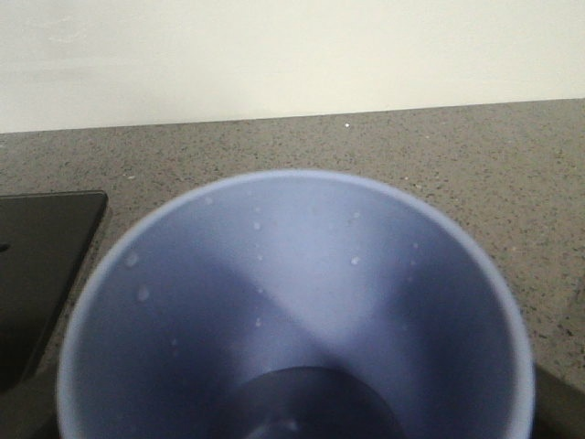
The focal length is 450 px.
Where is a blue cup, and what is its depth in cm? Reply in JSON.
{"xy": [320, 276], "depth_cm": 11.1}
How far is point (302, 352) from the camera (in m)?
0.120
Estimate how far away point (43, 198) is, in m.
0.293
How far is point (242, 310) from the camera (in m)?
0.111
